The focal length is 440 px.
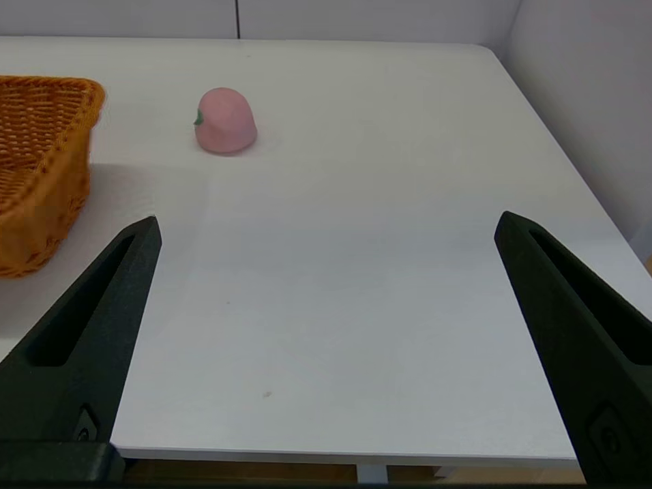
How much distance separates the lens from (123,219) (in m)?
0.371

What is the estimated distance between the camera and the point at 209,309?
311 millimetres

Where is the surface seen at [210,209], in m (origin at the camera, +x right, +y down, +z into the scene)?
(-0.104, -0.032, 0.386)

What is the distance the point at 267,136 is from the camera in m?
0.476

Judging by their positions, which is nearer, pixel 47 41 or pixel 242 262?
pixel 242 262

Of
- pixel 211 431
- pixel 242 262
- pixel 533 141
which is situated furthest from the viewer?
pixel 533 141

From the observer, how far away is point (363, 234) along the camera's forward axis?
1.230 ft

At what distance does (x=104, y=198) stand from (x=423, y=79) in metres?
0.427

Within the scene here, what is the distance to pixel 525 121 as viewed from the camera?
533 millimetres

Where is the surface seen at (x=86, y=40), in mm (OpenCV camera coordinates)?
(-369, -314, 643)

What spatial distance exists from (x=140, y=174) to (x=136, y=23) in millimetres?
371

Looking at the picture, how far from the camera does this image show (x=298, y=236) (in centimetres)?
36.8

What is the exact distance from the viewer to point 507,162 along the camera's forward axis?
467mm

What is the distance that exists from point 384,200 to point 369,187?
2.1 cm

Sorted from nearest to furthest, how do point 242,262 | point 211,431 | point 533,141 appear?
point 211,431 < point 242,262 < point 533,141

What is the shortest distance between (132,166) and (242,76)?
226mm

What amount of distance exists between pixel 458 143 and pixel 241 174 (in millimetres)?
236

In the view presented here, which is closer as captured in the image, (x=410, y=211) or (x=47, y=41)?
(x=410, y=211)

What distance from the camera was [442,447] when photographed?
258 millimetres

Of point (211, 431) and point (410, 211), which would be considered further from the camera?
point (410, 211)

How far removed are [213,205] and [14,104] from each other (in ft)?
0.676

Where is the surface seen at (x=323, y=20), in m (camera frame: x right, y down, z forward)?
(-0.005, -0.334, 0.656)

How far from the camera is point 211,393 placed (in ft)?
0.876
